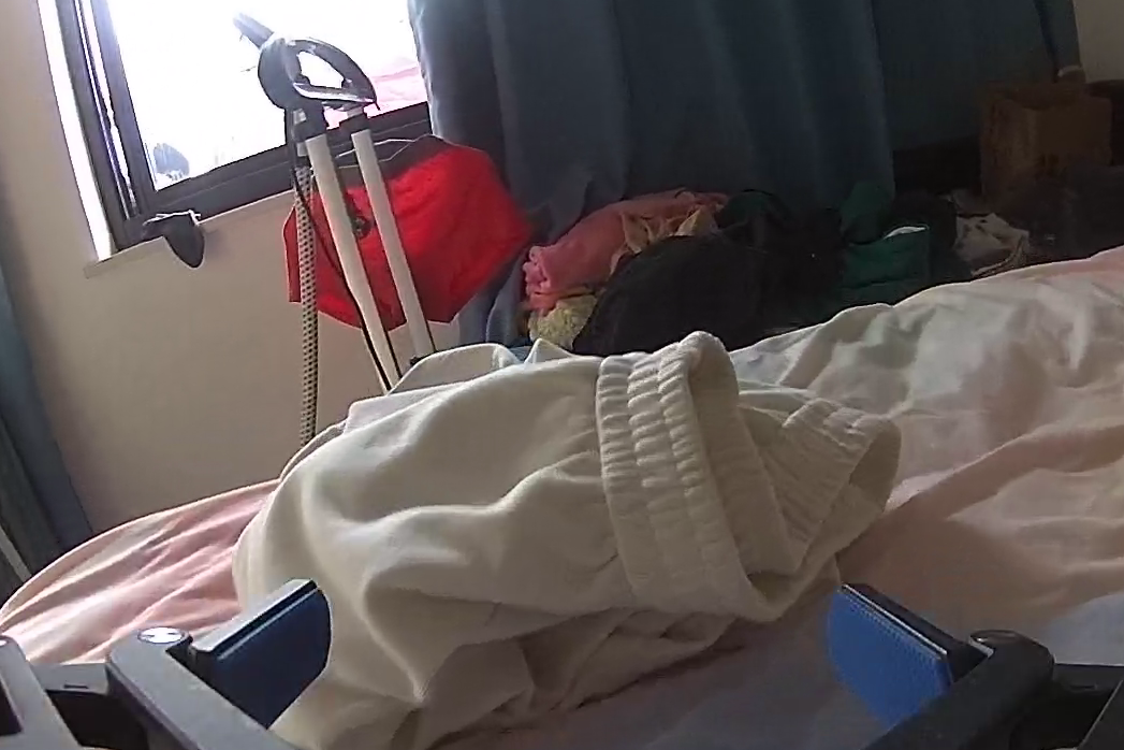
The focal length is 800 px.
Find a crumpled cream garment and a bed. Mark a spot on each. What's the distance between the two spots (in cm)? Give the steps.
Crumpled cream garment: at (566, 509), depth ≈ 29.8 cm
Bed: at (1113, 423), depth ≈ 44.2 cm
Offset across the image ≈ 35.2 cm
Depth offset = 44.2 - 29.8 = 14.4 cm
Distance = √(offset across the image² + depth offset²) = √(35.2² + 14.4²) = 38.0 cm
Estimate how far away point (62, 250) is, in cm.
153.9
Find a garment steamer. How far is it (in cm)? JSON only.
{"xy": [340, 217], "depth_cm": 107.0}
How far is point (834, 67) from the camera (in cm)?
162.4
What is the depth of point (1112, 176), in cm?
105.0
